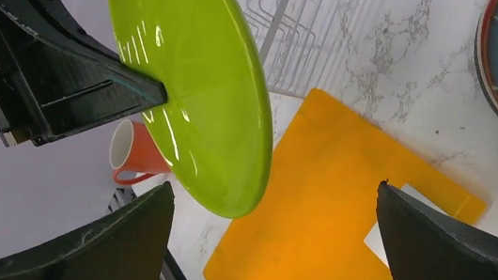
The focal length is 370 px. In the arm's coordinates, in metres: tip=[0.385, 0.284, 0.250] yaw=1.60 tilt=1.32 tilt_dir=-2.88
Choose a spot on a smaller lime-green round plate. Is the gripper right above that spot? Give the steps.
Smaller lime-green round plate: pixel (181, 32)
Spot straight below the gripper: (458, 237)
Gap right in the image ≈ -0.047 m
Gap up in the image ≈ 0.090 m
Image right, in the arm's axes = (cos(yaw), sin(yaw)) = (cos(1.60), sin(1.60)) = (-0.029, 1.000)
Image up, in the arm's axes = (-sin(yaw), cos(yaw)) = (-1.000, -0.029)
Move = gap right × image right + gap up × image up = -0.047 × (-0.029, 1.000) + 0.090 × (-1.000, -0.029) = (-0.089, -0.050) m
Goal = tip + move = (0.385, 0.284) + (-0.089, -0.050) = (0.296, 0.234) m
Length of the move = √((-0.089)² + (-0.050)²) = 0.102 m
Lined up (within 0.02 m)? 0.102 ≥ 0.02, so no
